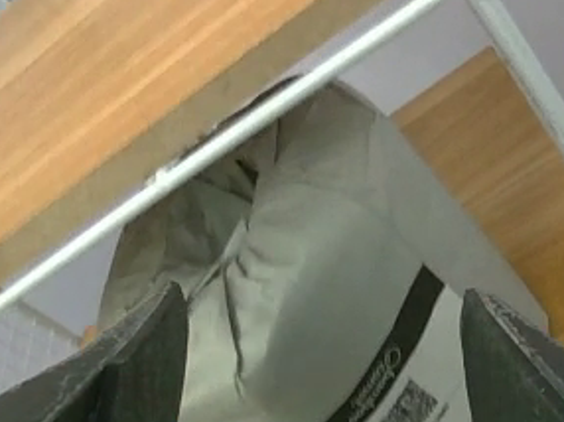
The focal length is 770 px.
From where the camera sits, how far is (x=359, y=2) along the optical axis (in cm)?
14.2

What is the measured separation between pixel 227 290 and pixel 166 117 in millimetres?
57

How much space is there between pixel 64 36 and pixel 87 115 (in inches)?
2.78

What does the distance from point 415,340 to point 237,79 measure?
88 millimetres

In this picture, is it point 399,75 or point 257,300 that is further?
point 399,75

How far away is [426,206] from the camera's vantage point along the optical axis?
20.4cm

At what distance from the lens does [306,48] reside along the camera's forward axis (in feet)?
0.482

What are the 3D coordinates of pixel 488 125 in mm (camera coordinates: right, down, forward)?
(92, -38, 337)

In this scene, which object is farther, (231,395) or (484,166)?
(484,166)

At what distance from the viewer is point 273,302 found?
0.185m

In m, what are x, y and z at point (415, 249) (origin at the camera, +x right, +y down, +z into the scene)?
(0.034, 0.010, 0.197)

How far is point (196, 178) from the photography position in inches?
8.61

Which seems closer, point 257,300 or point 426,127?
point 257,300

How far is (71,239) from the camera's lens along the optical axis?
17.9 centimetres

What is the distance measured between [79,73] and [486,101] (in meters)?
0.203

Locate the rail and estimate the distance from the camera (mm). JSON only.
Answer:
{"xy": [300, 95], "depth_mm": 152}

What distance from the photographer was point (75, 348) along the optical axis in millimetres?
464

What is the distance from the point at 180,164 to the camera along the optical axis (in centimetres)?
16.1
